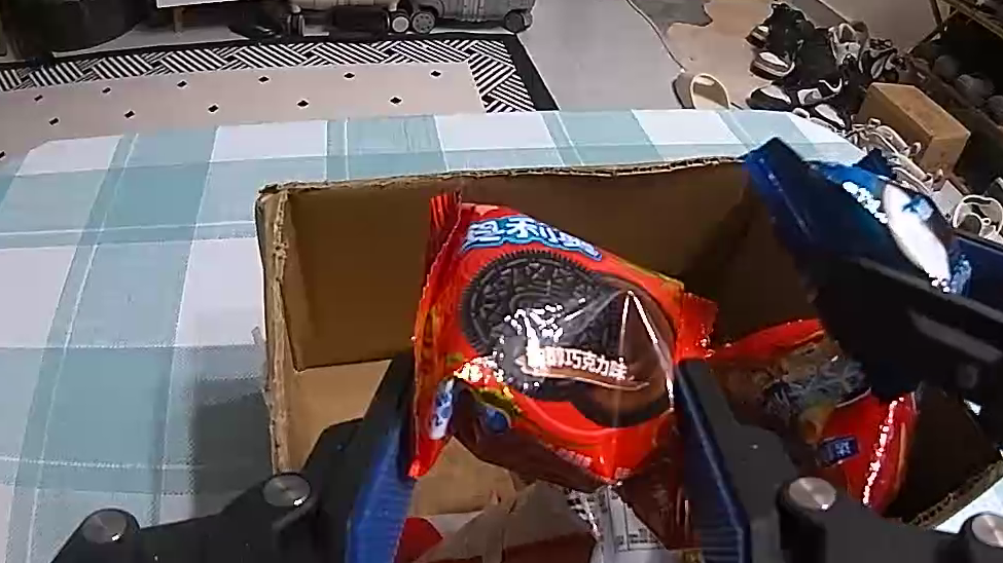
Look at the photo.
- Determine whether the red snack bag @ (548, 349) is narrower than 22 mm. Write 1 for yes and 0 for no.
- 0
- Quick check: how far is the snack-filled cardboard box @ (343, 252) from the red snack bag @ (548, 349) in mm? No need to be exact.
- roughly 189 mm
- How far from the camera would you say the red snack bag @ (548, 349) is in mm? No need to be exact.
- roughly 106 mm
